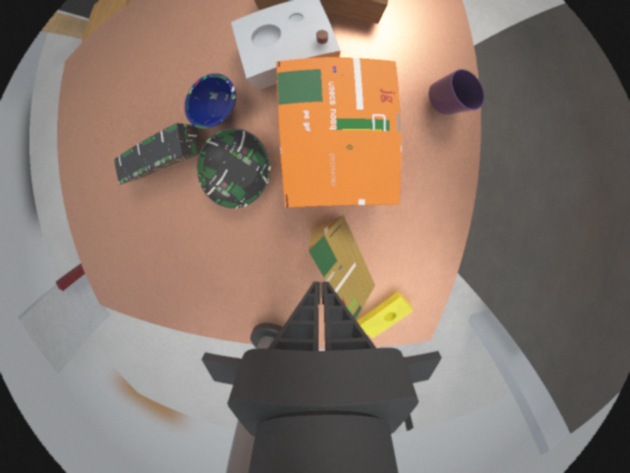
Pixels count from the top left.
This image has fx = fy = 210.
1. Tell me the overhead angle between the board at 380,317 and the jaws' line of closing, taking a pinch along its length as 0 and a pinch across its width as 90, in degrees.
46°
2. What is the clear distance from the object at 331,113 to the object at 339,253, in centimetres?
4cm
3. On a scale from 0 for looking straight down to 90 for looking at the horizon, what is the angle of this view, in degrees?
22°
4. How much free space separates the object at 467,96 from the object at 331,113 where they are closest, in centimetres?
8cm
